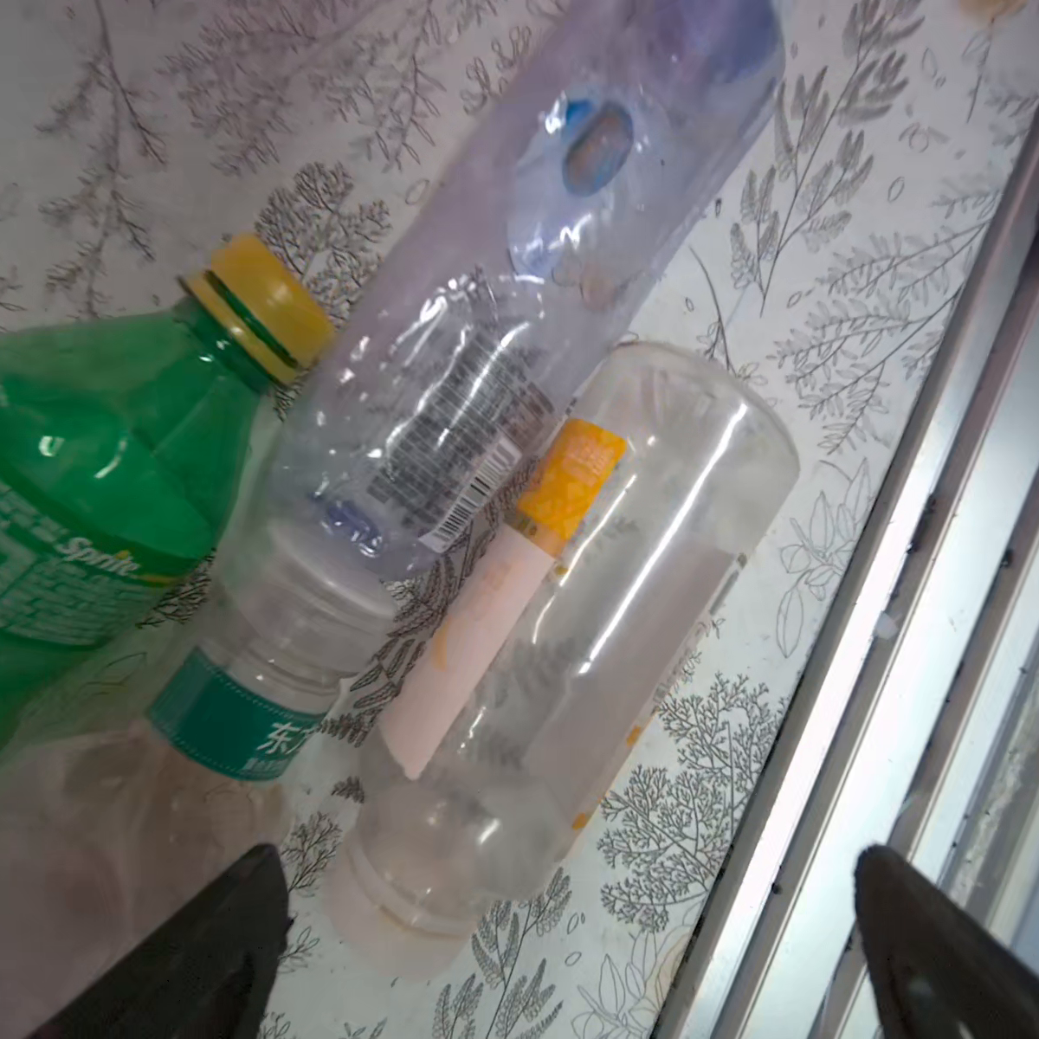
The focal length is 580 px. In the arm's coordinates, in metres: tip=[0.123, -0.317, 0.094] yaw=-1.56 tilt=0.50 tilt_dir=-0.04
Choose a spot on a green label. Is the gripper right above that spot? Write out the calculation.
Green label: at (221, 723)
Spot straight below the gripper: (566, 795)
Offset right in the image ~ -0.078 m
Offset up in the image ~ 0.016 m
Image right, in the arm's axes = (cos(yaw), sin(yaw)) = (cos(-1.56), sin(-1.56)) = (0.011, -1.000)
Image up, in the arm's axes = (-sin(yaw), cos(yaw)) = (1.000, 0.011)
Move = offset right * image right + offset up * image up = -0.078 * (0.011, -1.000) + 0.016 * (1.000, 0.011) = (0.015, 0.078) m
New position = tip + move = (0.123, -0.317) + (0.015, 0.078) = (0.138, -0.239) m
Distance to move = sqrt(0.015**2 + 0.078**2) = 0.079 m
Lined up (within 0.02 m)? 0.079 >= 0.02, so no
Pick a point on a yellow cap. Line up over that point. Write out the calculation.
Yellow cap: at (249, 293)
Spot straight below the gripper: (566, 795)
Offset right in the image ~ -0.074 m
Offset up in the image ~ 0.108 m
Image right, in the arm's axes = (cos(yaw), sin(yaw)) = (cos(-1.56), sin(-1.56)) = (0.011, -1.000)
Image up, in the arm's axes = (-sin(yaw), cos(yaw)) = (1.000, 0.011)
Move = offset right * image right + offset up * image up = -0.074 * (0.011, -1.000) + 0.108 * (1.000, 0.011) = (0.107, 0.075) m
New position = tip + move = (0.123, -0.317) + (0.107, 0.075) = (0.230, -0.242) m
Distance to move = sqrt(0.107**2 + 0.075**2) = 0.131 m
Already lined up (within 0.02 m)? 0.131 >= 0.02, so no
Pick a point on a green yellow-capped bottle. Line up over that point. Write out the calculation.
Green yellow-capped bottle: at (13, 517)
Spot straight below the gripper: (566, 795)
Offset right in the image ~ -0.112 m
Offset up in the image ~ 0.058 m
Image right, in the arm's axes = (cos(yaw), sin(yaw)) = (cos(-1.56), sin(-1.56)) = (0.011, -1.000)
Image up, in the arm's axes = (-sin(yaw), cos(yaw)) = (1.000, 0.011)
Move = offset right * image right + offset up * image up = -0.112 * (0.011, -1.000) + 0.058 * (1.000, 0.011) = (0.057, 0.113) m
New position = tip + move = (0.123, -0.317) + (0.057, 0.113) = (0.180, -0.204) m
Distance to move = sqrt(0.057**2 + 0.113**2) = 0.127 m
Already lined up (within 0.02 m)? 0.127 >= 0.02, so no
